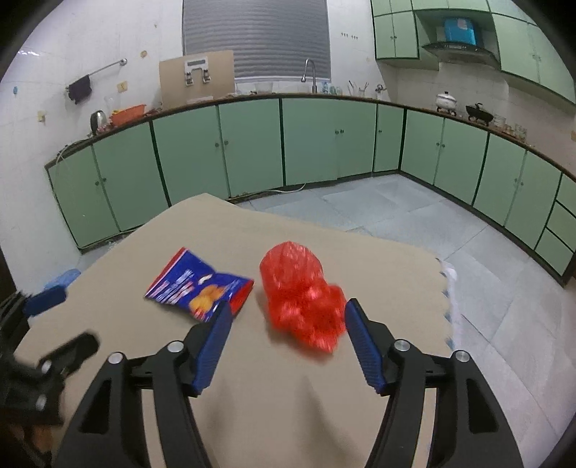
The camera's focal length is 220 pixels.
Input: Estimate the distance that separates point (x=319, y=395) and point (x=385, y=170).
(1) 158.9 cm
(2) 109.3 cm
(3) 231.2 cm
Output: (3)
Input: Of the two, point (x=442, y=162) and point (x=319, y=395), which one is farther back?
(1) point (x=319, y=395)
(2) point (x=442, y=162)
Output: (2)
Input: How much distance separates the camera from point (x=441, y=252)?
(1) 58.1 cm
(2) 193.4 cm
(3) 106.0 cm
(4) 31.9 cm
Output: (3)
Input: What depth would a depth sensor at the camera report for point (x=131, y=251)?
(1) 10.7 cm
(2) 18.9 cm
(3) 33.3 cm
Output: (3)
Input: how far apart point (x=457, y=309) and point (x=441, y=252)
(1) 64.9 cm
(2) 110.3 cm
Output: (2)
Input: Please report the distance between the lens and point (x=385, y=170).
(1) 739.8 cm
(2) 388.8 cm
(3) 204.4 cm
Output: (3)
